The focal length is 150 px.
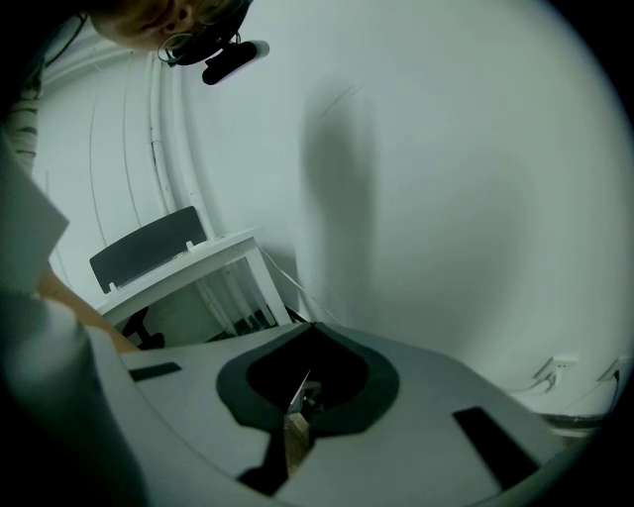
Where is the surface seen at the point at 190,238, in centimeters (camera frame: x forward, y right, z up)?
(76.4, -76.1, 8.4)

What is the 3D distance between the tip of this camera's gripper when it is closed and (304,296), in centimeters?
72.0

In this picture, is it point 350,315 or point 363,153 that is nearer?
point 363,153

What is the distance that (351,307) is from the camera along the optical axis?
1.752 feet

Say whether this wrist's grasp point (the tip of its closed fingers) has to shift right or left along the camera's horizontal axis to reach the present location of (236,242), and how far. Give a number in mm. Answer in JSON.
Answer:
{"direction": "left", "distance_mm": 235}

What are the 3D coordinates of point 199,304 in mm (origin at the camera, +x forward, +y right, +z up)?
(861, -802, -364)

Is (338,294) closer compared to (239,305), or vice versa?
(338,294)

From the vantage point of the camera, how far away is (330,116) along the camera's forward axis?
26.9 centimetres

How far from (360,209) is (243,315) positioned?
3.696 feet

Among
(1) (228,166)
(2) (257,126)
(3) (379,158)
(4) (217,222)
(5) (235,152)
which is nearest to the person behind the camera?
(3) (379,158)

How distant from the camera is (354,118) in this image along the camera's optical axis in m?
0.240

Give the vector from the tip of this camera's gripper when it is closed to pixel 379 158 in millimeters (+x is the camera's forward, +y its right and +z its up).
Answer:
(145, 131, 233)

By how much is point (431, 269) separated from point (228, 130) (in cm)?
105.0

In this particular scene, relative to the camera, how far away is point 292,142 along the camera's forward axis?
1.249ft

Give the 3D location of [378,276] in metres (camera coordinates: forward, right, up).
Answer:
(0.384, 0.169, -0.067)

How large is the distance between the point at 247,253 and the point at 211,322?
0.862 metres

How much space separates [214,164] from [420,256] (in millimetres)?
1318

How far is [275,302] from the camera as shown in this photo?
556 mm

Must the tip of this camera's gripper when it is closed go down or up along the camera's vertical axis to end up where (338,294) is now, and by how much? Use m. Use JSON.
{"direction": "down", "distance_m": 0.109}

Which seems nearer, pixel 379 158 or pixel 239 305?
pixel 379 158

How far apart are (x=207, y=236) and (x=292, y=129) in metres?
0.830

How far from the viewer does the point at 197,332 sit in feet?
2.810

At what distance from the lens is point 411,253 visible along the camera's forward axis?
292 millimetres

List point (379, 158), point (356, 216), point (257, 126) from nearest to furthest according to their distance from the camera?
point (379, 158) → point (356, 216) → point (257, 126)

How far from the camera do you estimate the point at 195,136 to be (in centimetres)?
77.6

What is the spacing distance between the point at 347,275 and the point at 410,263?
0.211 metres

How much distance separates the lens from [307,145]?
1.153ft
